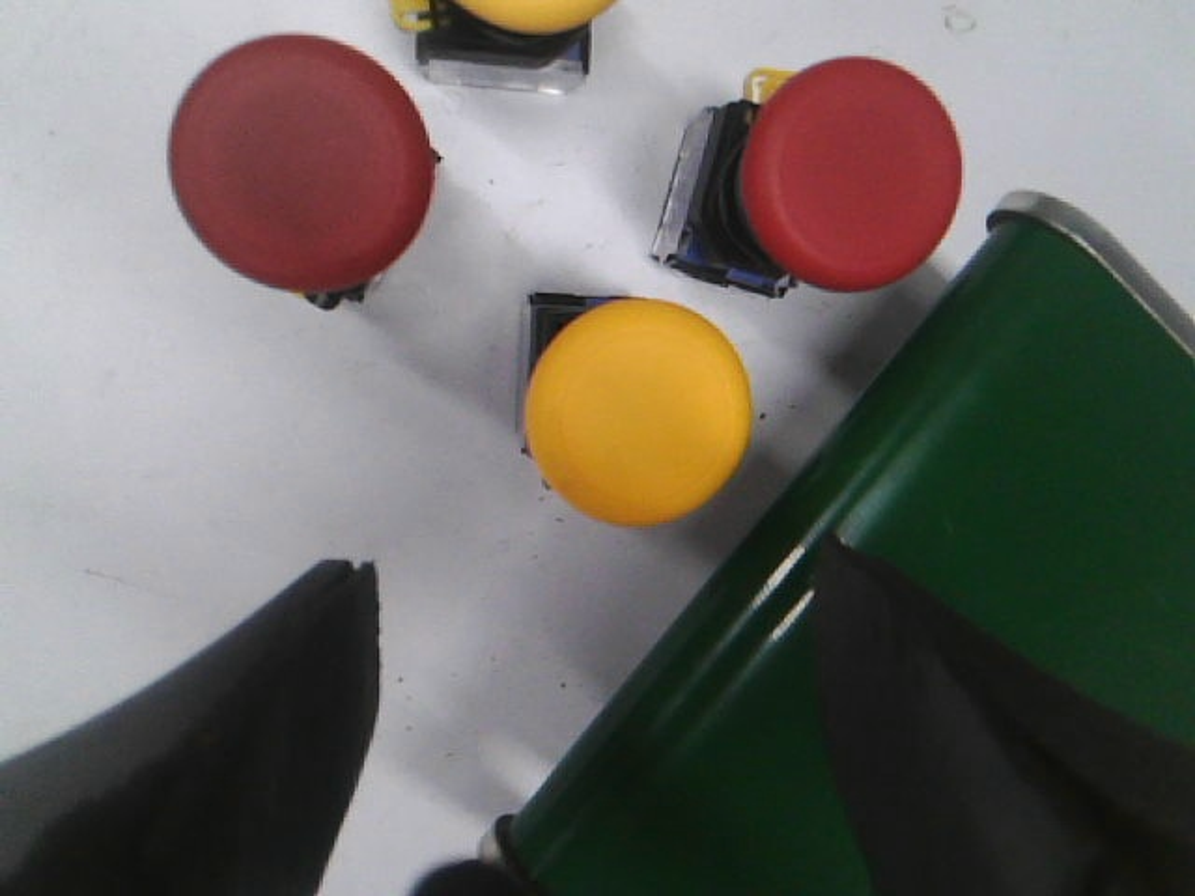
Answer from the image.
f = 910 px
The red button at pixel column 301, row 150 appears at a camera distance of 13.9 centimetres.
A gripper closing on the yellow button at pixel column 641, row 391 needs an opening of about 3.8 centimetres.
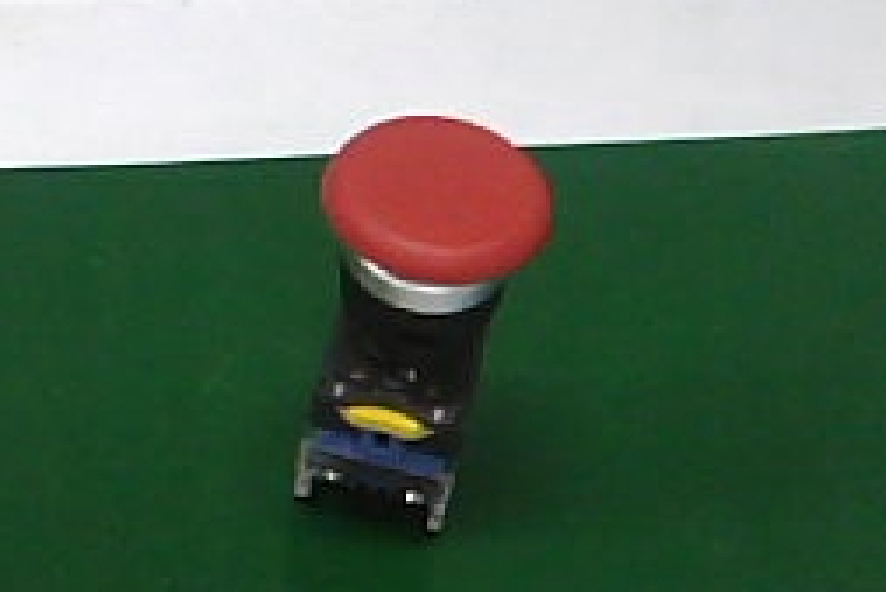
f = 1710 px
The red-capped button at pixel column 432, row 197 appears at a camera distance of 27.8 centimetres.
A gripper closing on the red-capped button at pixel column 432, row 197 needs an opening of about 3.7 centimetres.
